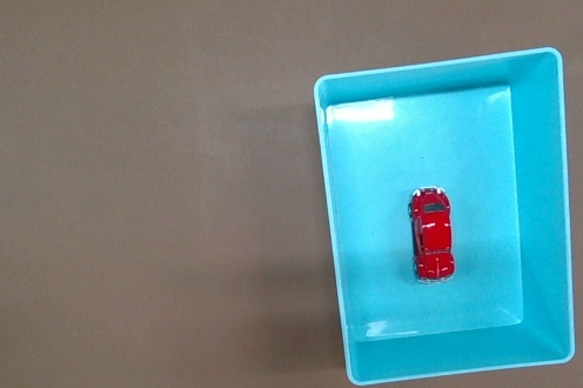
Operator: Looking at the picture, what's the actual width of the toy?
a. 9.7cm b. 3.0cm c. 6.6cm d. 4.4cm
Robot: d.
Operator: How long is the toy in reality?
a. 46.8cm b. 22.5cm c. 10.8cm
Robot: c.
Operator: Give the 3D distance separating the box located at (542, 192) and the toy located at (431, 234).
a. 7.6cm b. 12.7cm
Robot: b.
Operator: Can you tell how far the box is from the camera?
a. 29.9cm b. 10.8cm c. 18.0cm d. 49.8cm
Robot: d.
